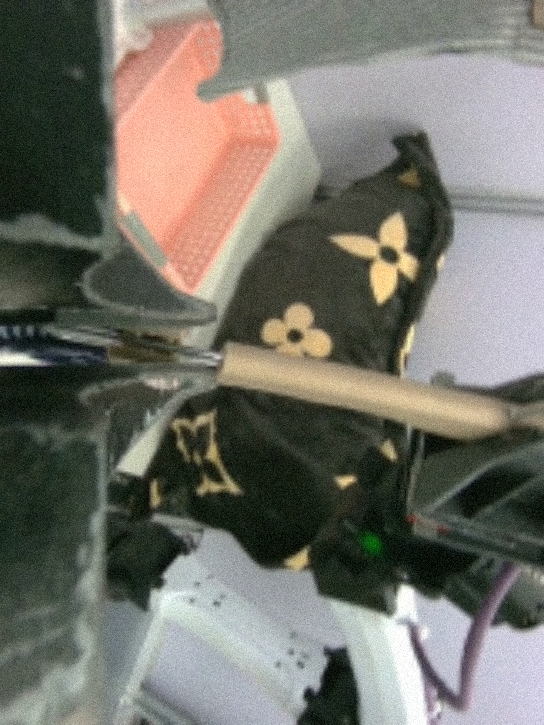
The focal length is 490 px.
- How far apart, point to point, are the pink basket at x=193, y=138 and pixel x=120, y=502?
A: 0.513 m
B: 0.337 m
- A
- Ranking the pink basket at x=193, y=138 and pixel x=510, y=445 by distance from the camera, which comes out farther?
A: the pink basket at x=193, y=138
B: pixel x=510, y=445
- A
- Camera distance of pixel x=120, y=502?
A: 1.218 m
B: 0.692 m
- B
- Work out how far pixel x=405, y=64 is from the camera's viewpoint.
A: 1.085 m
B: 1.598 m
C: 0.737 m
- C
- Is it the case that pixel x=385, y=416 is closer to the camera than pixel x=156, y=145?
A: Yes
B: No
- A
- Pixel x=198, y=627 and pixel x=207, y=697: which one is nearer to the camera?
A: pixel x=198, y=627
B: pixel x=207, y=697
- A
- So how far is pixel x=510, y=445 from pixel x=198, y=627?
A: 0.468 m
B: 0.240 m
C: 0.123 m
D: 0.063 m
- A
